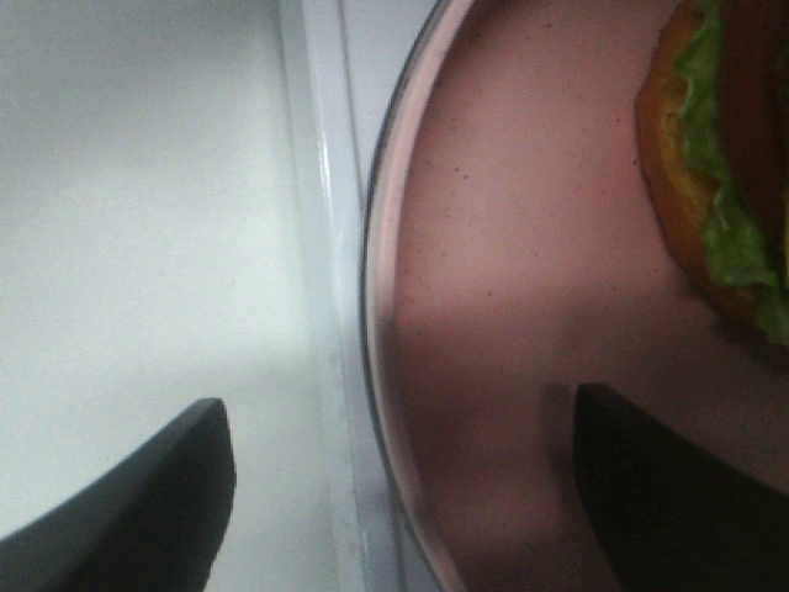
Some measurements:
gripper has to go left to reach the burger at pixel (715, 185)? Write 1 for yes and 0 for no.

0

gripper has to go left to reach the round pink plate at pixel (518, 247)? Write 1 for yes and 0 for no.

0

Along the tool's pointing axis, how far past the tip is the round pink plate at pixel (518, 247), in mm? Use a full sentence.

In the pointing direction, the distance still to close between the jaws and the round pink plate at pixel (518, 247) is 34 millimetres.

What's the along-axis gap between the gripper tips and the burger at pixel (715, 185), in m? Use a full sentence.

The approach depth from the fingertips to the burger at pixel (715, 185) is about 0.02 metres.

